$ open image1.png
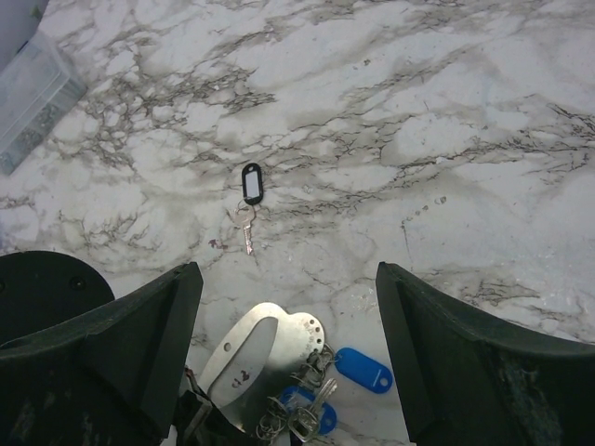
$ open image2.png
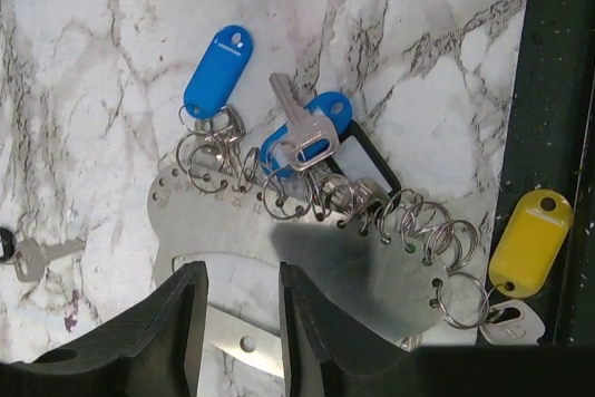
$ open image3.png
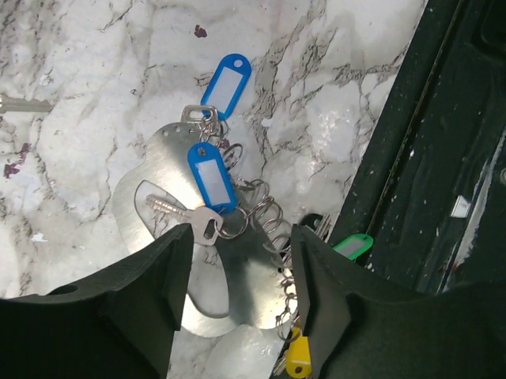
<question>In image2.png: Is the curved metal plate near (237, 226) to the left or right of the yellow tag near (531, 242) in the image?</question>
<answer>left</answer>
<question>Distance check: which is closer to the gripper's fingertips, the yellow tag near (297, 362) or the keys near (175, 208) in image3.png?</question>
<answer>the keys</answer>
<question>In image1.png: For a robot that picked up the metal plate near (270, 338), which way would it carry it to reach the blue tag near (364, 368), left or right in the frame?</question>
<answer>right</answer>
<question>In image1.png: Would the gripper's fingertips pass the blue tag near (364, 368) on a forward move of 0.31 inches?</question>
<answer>no</answer>
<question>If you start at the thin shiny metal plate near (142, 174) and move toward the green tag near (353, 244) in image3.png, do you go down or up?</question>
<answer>down</answer>
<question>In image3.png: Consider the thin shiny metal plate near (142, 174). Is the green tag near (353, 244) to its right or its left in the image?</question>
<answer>right</answer>
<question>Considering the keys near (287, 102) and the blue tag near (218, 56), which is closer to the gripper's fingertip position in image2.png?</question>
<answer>the keys</answer>
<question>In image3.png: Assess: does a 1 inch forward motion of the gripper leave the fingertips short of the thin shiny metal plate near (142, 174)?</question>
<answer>yes</answer>
